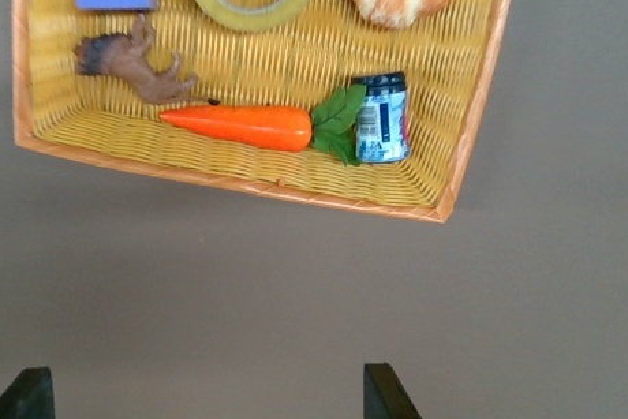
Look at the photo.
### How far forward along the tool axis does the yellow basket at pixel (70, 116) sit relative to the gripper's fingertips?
0.345 metres.

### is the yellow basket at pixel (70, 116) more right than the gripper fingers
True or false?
False.

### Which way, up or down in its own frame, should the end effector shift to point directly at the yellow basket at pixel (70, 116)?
Up.

